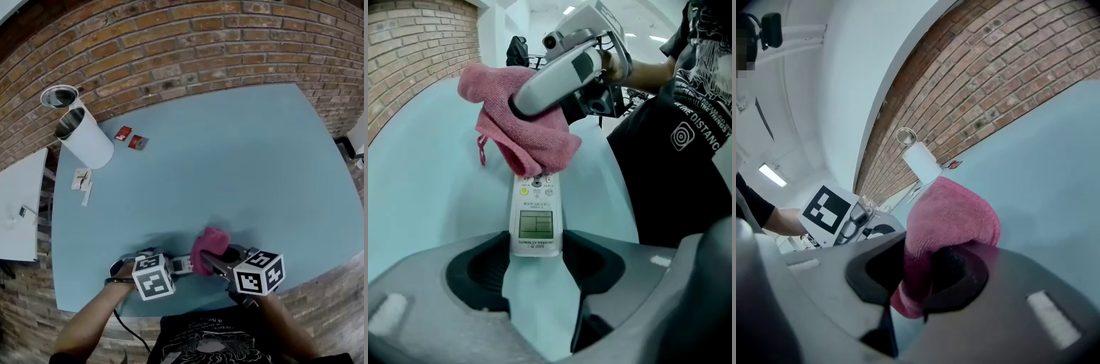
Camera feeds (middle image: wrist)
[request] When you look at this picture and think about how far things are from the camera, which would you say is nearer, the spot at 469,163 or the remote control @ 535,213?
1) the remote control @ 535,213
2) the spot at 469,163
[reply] 1
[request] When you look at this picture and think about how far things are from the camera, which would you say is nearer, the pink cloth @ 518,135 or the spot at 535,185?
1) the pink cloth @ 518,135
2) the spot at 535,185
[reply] 1
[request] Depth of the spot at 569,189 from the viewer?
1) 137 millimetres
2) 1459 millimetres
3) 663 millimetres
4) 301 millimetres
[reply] 1
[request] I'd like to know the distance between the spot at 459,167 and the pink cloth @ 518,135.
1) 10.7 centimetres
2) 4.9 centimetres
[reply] 1
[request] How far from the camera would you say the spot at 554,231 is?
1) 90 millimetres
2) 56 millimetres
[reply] 1
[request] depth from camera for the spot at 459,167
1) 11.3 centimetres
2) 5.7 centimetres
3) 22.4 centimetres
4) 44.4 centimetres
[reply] 1
